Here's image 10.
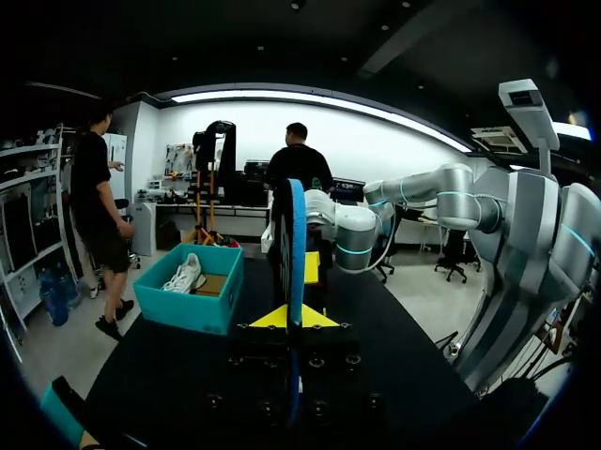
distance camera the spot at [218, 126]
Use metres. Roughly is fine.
1.9
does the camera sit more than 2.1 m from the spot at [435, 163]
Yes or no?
Yes
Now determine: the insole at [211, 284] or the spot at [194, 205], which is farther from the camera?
spot at [194, 205]
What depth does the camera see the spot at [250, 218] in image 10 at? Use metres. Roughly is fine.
3.2
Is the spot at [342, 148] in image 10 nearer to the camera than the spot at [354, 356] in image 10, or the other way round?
spot at [354, 356] in image 10
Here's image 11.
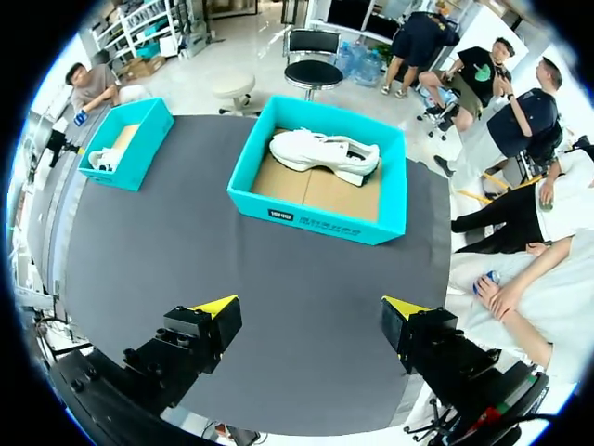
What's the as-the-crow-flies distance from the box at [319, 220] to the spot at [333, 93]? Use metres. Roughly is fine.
1.9
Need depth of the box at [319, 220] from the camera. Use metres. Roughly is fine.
0.4
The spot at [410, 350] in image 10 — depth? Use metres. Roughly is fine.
0.5
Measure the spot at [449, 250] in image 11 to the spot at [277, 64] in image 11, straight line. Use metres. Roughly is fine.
2.5
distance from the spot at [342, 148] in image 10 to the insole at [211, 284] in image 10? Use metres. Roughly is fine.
3.0
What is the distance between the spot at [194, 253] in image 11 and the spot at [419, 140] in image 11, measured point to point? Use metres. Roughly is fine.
2.1
